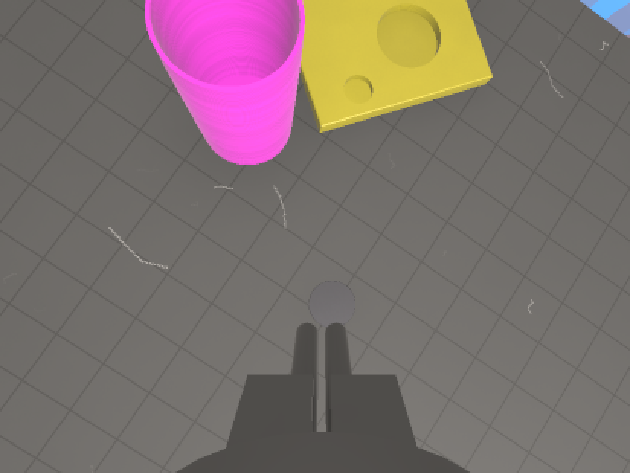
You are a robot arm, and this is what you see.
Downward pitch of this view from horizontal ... 80°
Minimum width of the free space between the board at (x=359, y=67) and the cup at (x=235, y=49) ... 1.0 cm
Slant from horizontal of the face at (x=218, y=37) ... 88°
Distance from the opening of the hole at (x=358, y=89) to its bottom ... 0.4 cm
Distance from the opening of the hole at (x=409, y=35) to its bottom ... 0.5 cm
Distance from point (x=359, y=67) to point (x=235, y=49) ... 6.0 cm
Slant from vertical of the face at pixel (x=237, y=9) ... 1°
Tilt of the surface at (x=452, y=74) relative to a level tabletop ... 0°
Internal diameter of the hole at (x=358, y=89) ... 1.4 cm
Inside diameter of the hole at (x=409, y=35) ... 3.3 cm
